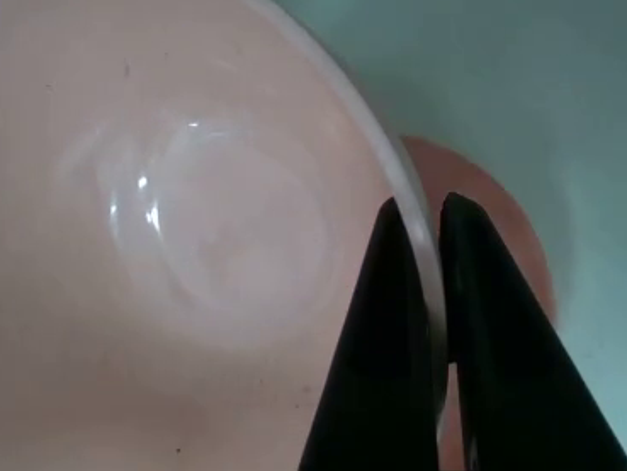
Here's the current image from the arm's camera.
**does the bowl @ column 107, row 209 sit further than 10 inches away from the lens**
No

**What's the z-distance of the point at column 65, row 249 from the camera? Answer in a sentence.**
From the lens, the point at column 65, row 249 is about 7.3 inches away.

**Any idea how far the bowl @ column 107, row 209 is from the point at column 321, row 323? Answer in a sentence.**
The vector from the bowl @ column 107, row 209 to the point at column 321, row 323 has a length of 3.0 inches.

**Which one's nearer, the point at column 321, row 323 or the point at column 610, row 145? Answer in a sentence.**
Weighing the point at column 321, row 323 against the point at column 610, row 145 for camera distance, the nearer is the point at column 321, row 323.

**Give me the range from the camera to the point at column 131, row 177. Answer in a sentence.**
The distance from the camera to the point at column 131, row 177 is 7.1 inches.

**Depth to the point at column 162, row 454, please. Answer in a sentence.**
In camera coordinates, the point at column 162, row 454 has a depth of 6.9 inches.

